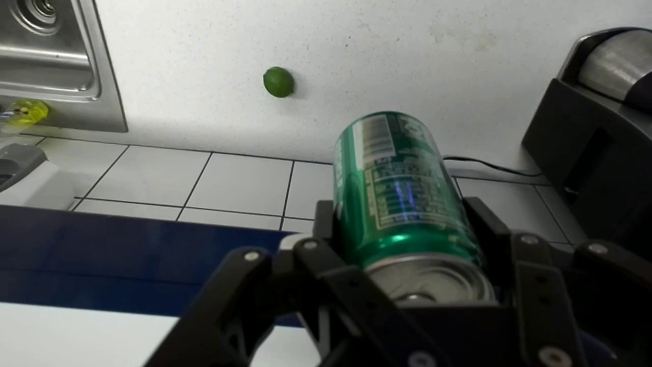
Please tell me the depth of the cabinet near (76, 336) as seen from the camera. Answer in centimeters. 21.2 cm
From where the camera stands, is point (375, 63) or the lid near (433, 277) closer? the lid near (433, 277)
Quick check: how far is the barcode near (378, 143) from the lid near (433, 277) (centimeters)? 6.6 cm
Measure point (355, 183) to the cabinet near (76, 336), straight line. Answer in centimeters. 18.8 cm
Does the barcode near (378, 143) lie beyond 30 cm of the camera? no
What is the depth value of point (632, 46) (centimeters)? 67.6 cm
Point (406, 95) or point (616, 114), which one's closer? point (616, 114)
